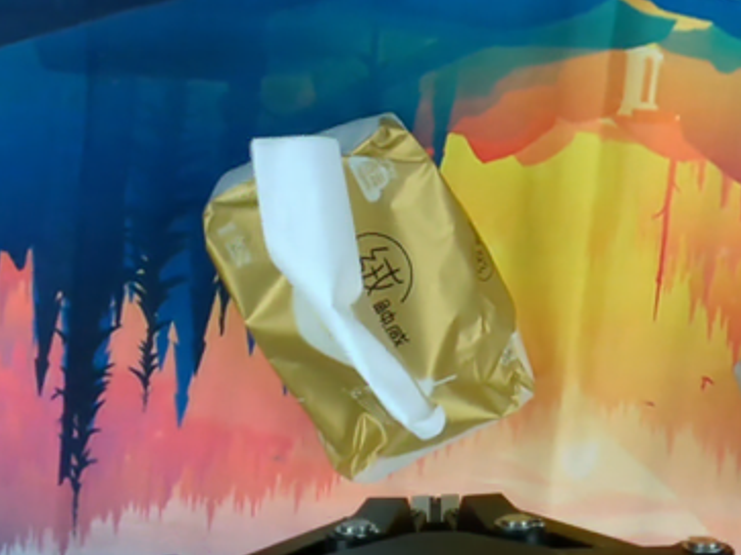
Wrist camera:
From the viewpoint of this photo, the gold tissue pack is 33 cm away.
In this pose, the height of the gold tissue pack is 9 cm.
